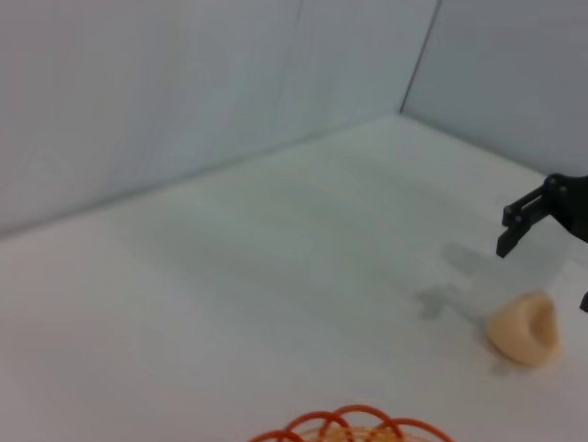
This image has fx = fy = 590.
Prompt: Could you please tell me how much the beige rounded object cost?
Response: I'm sorry, but the photo can't show what it cost.

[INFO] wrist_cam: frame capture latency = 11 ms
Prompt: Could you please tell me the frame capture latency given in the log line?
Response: 11 ms

Prompt: Given the spot seen at (x=524, y=328) and the surface at (x=115, y=339), return the one farther from the camera.
Response: I'd go with the spot seen at (x=524, y=328).

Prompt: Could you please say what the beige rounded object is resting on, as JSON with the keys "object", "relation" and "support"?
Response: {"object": "beige rounded object", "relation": "on", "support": "pale flat surface"}

Prompt: What's the range from the camera to the surface at (x=21, y=351)? Round it.
Response: Looks like 35 cm.

Prompt: Assess if the surface at (x=235, y=119) is at a larger distance from the camera than the surface at (x=344, y=146). Answer yes or no.
Response: no

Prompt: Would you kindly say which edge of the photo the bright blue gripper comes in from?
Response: The gripper is black, and comes in from the right.

